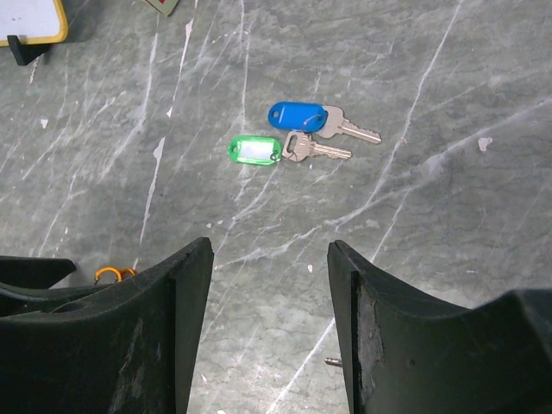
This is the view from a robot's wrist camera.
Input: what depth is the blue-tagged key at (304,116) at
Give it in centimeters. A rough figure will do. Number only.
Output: 26
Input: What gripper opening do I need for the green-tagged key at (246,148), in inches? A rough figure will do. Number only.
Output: 1
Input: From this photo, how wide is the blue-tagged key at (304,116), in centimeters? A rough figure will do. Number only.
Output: 2
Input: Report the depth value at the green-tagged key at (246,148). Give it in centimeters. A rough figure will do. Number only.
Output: 28
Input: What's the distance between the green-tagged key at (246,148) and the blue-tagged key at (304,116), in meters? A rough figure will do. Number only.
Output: 0.05
